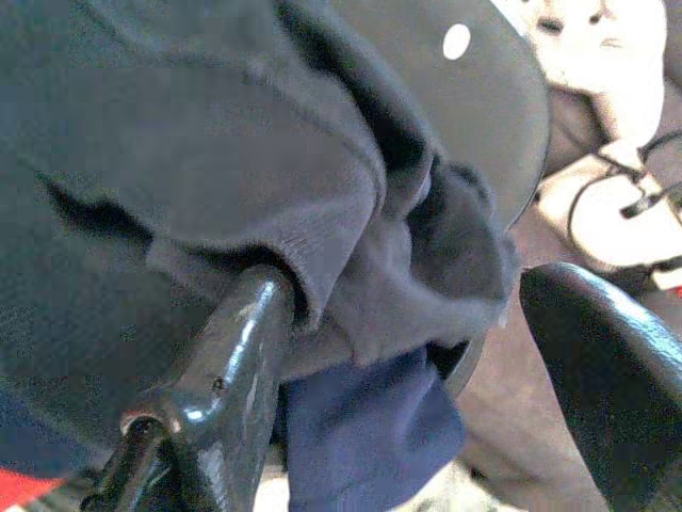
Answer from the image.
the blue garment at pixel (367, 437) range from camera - 17.0 centimetres.
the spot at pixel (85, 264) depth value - 11.0 centimetres.
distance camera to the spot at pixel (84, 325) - 10.5 centimetres.
